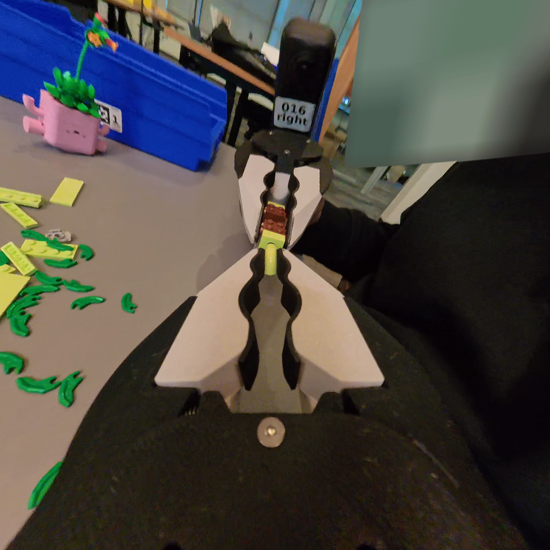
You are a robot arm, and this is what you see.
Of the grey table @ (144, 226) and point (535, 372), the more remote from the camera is the grey table @ (144, 226).
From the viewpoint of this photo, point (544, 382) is 5.3 in away.
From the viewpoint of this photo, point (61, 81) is 9.6 in away.
